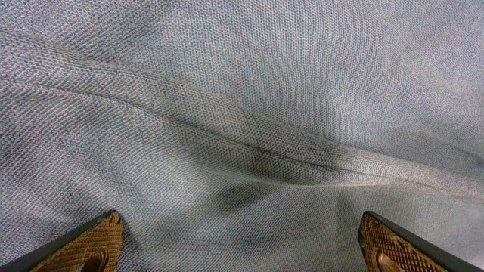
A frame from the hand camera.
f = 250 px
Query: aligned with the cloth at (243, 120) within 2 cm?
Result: no
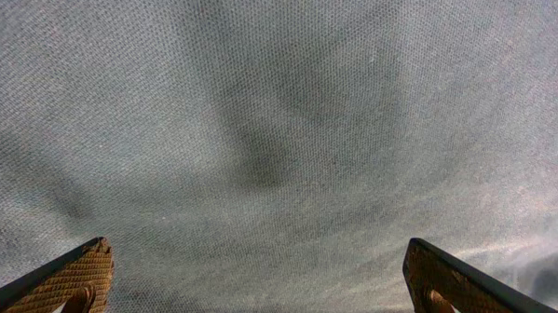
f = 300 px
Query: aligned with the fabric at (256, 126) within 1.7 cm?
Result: no
